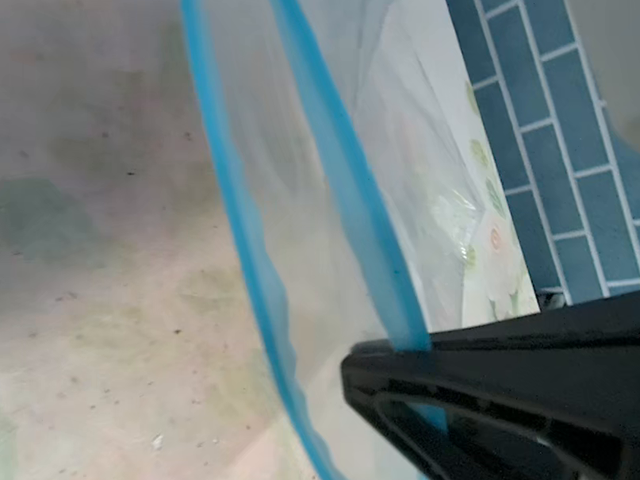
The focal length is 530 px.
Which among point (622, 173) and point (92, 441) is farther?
point (622, 173)

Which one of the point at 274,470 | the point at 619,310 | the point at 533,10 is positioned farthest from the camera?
the point at 533,10

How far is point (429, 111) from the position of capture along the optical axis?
0.484m

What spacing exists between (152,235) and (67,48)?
83mm

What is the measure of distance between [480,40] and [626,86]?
1.979 feet

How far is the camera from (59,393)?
0.632 ft

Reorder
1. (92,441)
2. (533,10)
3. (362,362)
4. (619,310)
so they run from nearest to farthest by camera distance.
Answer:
(619,310), (362,362), (92,441), (533,10)

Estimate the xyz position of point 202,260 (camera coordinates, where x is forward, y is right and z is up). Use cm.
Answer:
(25.7, -5.9, -1.0)

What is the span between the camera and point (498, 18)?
2.012ft

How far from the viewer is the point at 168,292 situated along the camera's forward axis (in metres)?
0.238

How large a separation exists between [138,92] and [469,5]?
0.491 metres

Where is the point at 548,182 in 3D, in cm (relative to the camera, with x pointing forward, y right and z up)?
(64.4, 25.9, 6.0)

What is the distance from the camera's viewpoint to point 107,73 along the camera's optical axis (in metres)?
0.233

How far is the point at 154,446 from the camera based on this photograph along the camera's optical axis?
22.0 cm

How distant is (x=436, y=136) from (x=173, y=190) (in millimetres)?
299

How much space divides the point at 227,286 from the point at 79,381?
0.087 meters

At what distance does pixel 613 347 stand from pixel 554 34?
0.558 metres

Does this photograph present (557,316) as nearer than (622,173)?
Yes

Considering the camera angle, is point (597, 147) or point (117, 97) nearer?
point (117, 97)

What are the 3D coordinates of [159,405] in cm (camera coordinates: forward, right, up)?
(22.5, -7.1, -6.8)

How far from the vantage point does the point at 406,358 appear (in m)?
0.139

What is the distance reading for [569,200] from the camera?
63.9 centimetres

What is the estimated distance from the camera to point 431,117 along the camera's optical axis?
0.486 m
